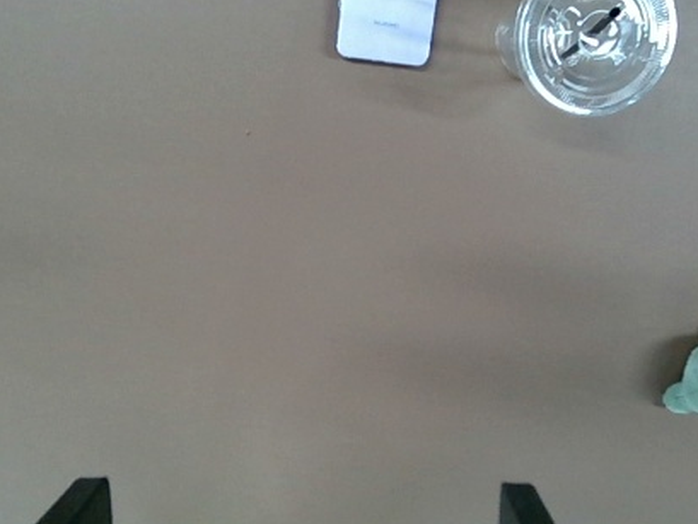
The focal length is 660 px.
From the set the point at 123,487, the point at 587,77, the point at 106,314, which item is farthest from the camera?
the point at 123,487

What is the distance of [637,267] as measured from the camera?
23.65 inches

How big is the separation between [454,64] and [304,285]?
231 mm

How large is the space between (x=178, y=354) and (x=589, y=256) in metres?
0.387

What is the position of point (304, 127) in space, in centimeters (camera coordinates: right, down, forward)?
(-3.7, -11.3, 55.4)

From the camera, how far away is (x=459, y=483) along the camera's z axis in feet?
2.180

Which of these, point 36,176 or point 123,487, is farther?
point 123,487

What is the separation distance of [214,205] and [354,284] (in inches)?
5.56

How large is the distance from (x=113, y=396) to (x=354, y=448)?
235 mm

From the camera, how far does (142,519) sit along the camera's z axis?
0.668m

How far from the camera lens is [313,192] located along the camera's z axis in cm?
57.1

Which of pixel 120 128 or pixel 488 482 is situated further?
pixel 488 482

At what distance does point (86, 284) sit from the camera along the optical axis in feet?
1.935

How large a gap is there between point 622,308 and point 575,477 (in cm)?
18.5

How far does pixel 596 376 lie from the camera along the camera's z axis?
63.3cm

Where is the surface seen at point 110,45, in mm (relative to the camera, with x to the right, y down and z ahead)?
(-192, -174, 530)

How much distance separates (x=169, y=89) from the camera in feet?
1.776

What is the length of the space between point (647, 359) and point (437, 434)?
21.4 cm

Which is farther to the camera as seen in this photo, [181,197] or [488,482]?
[488,482]

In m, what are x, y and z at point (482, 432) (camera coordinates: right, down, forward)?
(0.131, 0.167, 0.647)

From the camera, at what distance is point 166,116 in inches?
21.58

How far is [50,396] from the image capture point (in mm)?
623

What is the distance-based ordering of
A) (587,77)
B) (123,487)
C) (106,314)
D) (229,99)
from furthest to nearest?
(123,487) > (106,314) > (229,99) > (587,77)
